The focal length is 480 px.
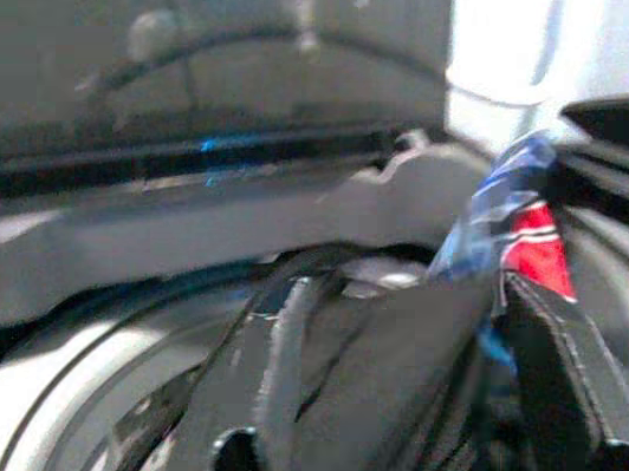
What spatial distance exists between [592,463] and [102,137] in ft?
1.217

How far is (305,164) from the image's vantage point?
38.0cm

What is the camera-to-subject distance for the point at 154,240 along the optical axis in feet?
1.186

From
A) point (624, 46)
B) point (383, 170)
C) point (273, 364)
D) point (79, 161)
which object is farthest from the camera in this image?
point (624, 46)

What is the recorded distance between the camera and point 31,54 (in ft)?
1.028

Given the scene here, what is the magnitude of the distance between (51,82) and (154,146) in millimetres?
75

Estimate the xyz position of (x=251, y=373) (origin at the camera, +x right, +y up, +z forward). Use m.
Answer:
(-0.010, -0.022, 0.076)

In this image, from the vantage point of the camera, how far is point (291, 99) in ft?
1.310

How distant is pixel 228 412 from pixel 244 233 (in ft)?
1.055

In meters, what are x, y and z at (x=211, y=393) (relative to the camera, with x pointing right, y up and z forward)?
(-0.016, -0.024, 0.073)

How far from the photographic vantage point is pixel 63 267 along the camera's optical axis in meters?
0.343

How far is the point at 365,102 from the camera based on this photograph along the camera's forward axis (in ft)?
1.367

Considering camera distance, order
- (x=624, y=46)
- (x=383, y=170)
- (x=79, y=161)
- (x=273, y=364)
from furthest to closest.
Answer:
(x=624, y=46) > (x=383, y=170) > (x=79, y=161) > (x=273, y=364)

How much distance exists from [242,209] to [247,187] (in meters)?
0.019

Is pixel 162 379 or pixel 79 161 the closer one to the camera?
pixel 79 161

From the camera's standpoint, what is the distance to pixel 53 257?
33.5 centimetres

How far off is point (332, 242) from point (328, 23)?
0.597 feet

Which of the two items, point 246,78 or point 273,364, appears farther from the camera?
point 246,78

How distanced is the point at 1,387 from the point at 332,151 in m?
0.293

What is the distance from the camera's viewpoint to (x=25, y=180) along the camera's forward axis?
1.058 ft

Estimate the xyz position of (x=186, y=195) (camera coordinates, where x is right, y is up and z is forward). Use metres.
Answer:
(-0.092, 0.029, 0.352)

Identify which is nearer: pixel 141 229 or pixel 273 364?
pixel 273 364

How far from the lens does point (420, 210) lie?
0.417 meters
